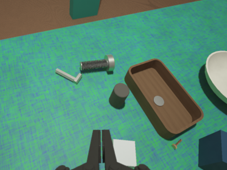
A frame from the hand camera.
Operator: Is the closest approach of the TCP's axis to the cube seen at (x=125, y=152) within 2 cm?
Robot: no
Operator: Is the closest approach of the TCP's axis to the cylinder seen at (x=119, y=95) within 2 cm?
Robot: no
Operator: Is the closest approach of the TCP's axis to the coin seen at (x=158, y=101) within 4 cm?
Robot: no
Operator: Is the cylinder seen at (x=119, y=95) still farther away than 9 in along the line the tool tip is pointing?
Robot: no
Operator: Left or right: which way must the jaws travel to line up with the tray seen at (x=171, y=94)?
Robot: Going by the photo, right.
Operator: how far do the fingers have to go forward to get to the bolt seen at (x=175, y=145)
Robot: 0.099 m along the approach axis.
